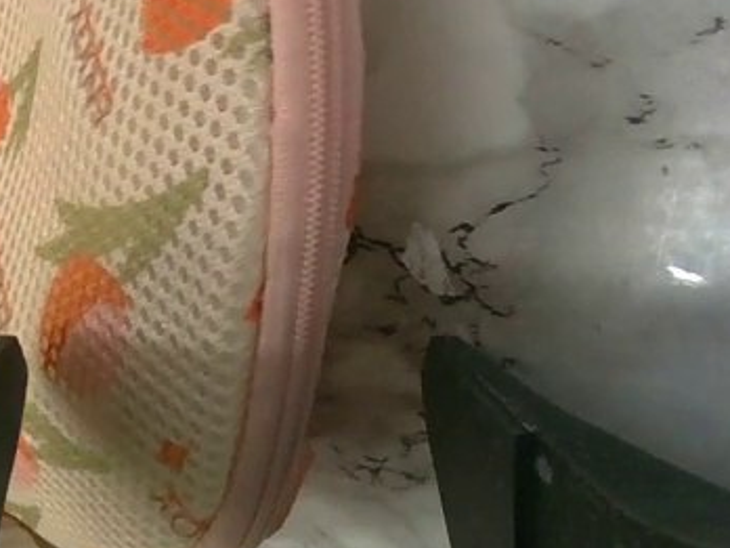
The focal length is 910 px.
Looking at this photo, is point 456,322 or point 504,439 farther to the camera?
point 456,322

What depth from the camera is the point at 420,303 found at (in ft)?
0.522

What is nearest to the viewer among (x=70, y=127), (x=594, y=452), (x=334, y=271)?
(x=594, y=452)

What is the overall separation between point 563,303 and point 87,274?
0.073 meters

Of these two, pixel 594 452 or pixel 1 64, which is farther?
pixel 1 64

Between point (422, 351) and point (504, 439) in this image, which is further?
point (422, 351)

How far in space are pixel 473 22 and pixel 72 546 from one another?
121 millimetres

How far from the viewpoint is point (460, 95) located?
14.9 centimetres

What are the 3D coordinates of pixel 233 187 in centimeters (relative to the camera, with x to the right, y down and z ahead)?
(-1.7, -1.1, 11.3)

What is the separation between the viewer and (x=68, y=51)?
0.455 ft

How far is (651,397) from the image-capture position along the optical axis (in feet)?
0.437

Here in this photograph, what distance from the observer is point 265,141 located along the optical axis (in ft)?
0.361

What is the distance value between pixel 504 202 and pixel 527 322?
0.75 inches

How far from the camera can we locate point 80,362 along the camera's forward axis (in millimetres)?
141

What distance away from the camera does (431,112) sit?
15.3cm

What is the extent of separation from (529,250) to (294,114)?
0.051 metres

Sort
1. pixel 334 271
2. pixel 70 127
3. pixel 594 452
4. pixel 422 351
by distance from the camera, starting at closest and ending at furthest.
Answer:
1. pixel 594 452
2. pixel 334 271
3. pixel 70 127
4. pixel 422 351

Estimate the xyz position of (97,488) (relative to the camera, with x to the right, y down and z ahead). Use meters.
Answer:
(-0.045, 0.036, 0.148)

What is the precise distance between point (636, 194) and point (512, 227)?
0.068 feet

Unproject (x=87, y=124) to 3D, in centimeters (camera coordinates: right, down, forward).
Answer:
(-4.2, -2.3, 13.4)

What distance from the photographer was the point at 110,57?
0.423 ft

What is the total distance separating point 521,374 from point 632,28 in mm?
54

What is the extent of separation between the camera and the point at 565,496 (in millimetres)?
88
